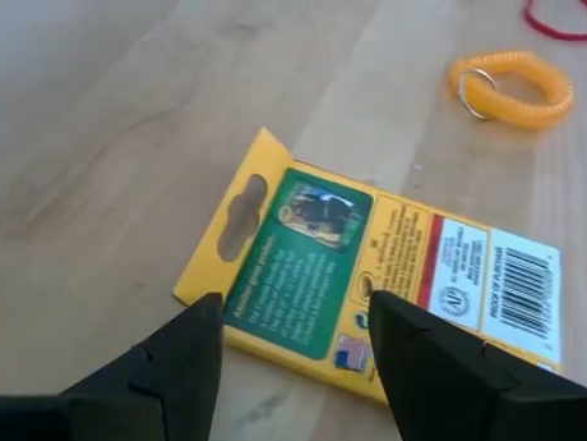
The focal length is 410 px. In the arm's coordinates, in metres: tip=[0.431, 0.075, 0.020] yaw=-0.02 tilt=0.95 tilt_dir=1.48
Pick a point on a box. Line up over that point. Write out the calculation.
Box: pixel (315, 240)
Spot straight below the gripper: (285, 326)
Error right in the image ≈ 0.011 m
Error up in the image ≈ 0.029 m
Image right, in the arm's axes = (cos(yaw), sin(yaw)) = (cos(-0.02), sin(-0.02)) = (1.000, -0.020)
Image up, in the arm's axes = (-sin(yaw), cos(yaw)) = (0.020, 1.000)
Move = error right × image right + error up × image up = 0.011 × (1.000, -0.020) + 0.029 × (0.020, 1.000) = (0.012, 0.029) m
New position = tip + move = (0.431, 0.075) + (0.012, 0.029) = (0.443, 0.104) m
Distance to move = √(0.012² + 0.029²) = 0.031 m
Lined up to begin with (within 0.02 m)? 0.031 ≥ 0.02, so no
